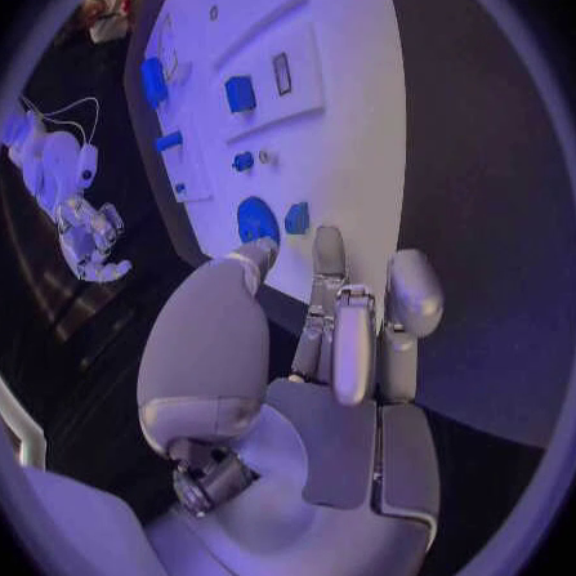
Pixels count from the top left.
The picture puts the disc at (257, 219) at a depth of 0.17m.
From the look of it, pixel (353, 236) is 0.14m from the camera.
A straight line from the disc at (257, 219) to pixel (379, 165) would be 0.12m long.
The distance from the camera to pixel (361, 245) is 0.14m.
